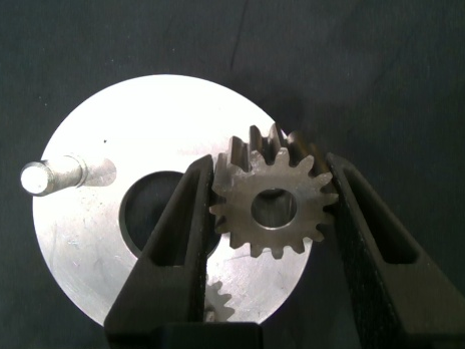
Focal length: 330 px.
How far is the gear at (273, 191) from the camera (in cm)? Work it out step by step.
Physical span ~ 3.9 cm
Edges: (213, 182), (336, 201)
Span in pixels = sqrt((336 - 213)**2 + (201 - 182)**2) = 124 px
Distance = focal length * physical span / span in pixels = 330 * 3.9 / 124 = 10.4 cm
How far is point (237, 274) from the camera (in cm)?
16.2
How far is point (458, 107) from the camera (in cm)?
14.8
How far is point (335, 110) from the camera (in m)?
0.152
